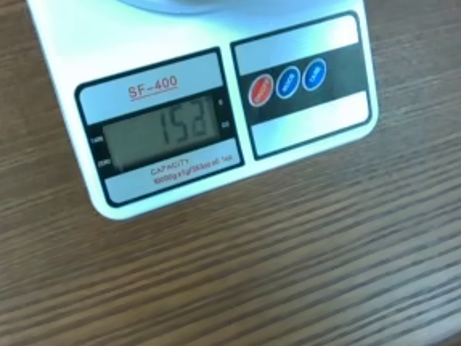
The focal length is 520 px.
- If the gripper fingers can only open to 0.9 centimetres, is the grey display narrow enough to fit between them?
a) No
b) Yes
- a
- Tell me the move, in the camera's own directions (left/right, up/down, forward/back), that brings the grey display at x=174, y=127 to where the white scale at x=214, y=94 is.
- 1.8 centimetres right, 1.6 centimetres up and 0.2 centimetres forward.
